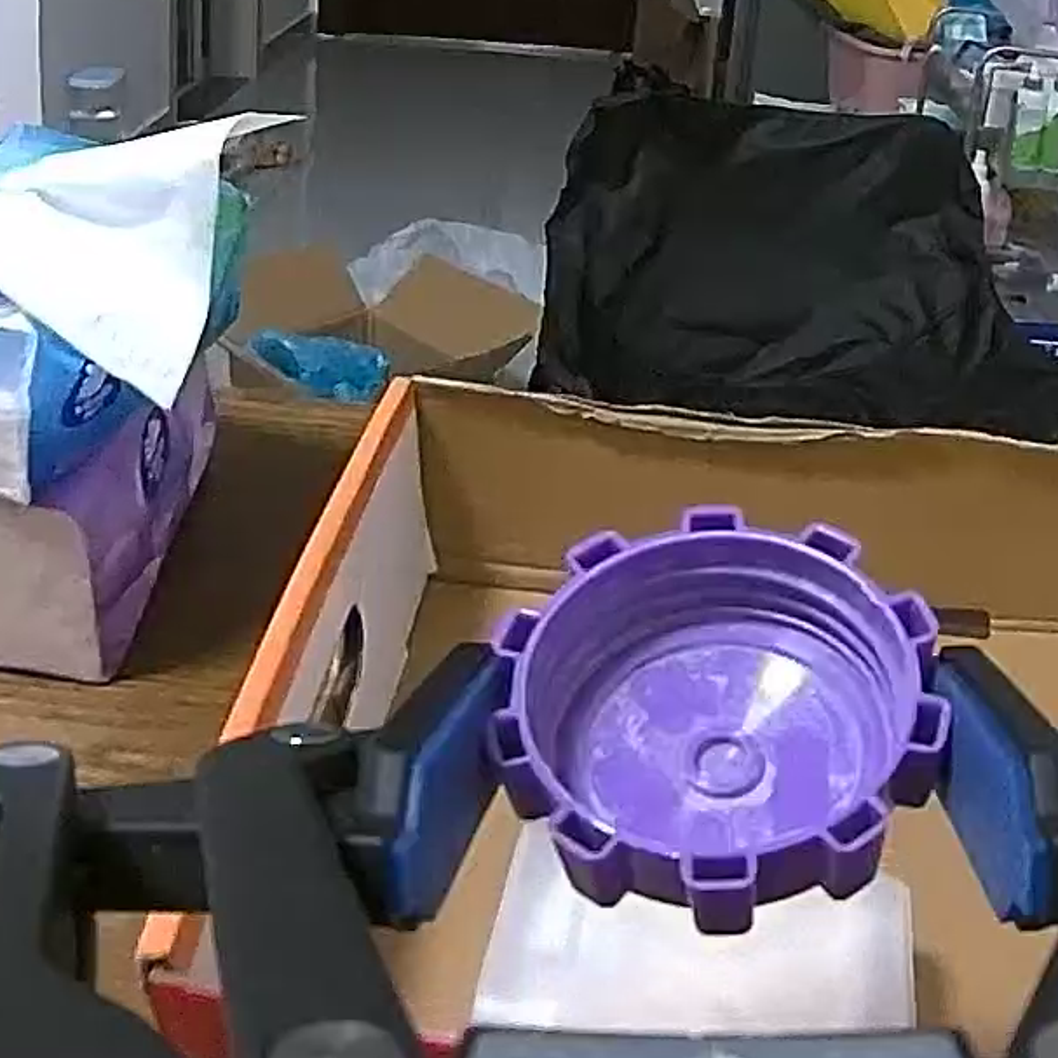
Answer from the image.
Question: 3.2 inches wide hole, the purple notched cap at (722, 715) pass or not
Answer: Yep

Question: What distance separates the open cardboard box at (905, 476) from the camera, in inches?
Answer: 15.8 inches

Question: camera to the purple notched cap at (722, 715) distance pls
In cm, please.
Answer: 15.0 centimetres

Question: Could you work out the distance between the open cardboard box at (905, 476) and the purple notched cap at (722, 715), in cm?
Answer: 25.7 centimetres

